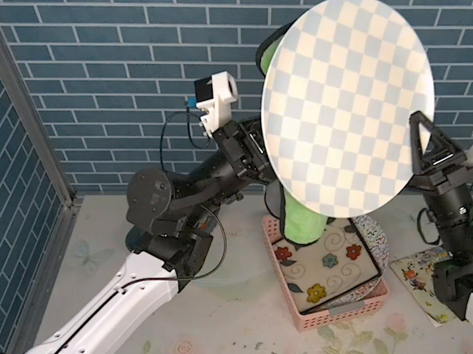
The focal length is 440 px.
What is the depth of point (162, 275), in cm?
52.2
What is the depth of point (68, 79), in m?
1.00
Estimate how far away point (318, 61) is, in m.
0.49
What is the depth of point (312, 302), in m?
0.98
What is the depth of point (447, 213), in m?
0.59
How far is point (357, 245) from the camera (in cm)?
100.7
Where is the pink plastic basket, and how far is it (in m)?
(362, 300), 0.941 m
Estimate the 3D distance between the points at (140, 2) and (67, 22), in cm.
16.2
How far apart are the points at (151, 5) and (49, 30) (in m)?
0.23
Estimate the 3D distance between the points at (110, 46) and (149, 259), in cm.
61.4
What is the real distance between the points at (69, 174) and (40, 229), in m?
0.17
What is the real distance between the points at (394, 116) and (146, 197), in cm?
32.6
